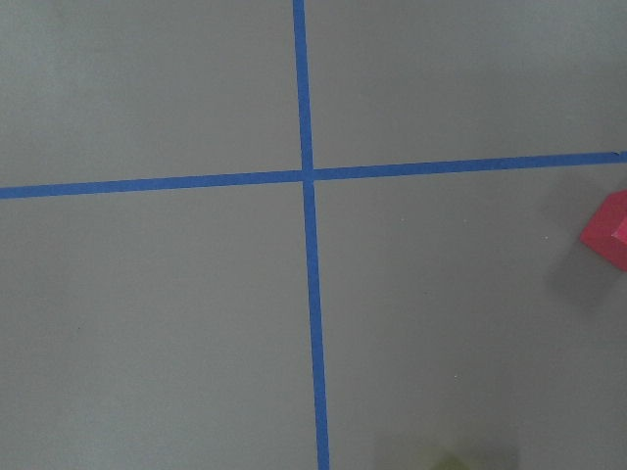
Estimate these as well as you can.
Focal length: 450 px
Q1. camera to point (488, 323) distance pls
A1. Its depth is about 15.4 in.

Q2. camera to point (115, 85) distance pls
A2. Its depth is about 15.9 in.

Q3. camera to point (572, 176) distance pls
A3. Its depth is about 15.4 in.

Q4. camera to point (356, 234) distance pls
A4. Its depth is about 15.6 in.

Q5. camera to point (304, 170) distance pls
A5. Its depth is about 15.6 in.

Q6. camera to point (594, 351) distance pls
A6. Its depth is about 15.3 in.

